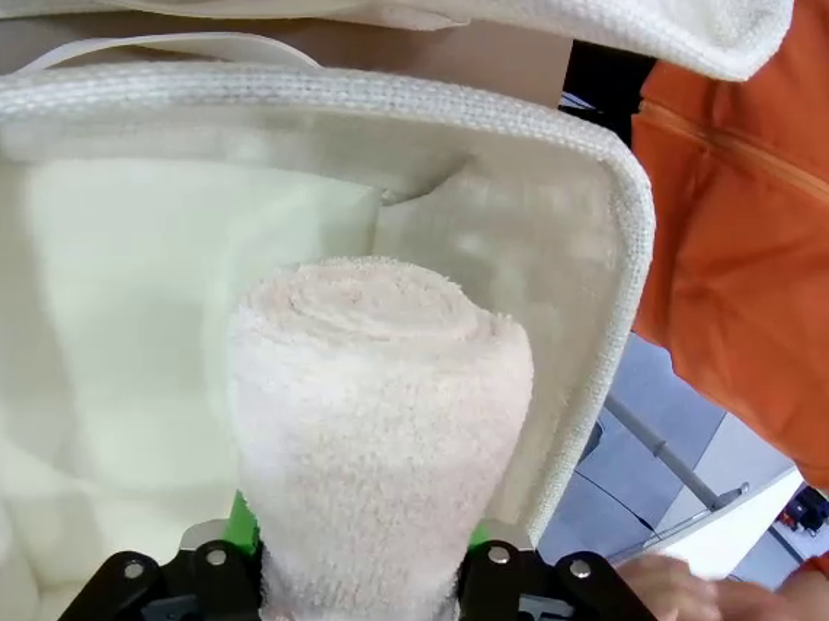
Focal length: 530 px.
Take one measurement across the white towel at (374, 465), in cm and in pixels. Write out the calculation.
True size ≈ 5.0 cm
Endpoints: (242, 465), (505, 465)
Size in the image = 505 - 242 = 263 px
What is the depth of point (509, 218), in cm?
15.8
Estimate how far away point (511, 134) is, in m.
0.085
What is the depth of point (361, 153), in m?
0.178
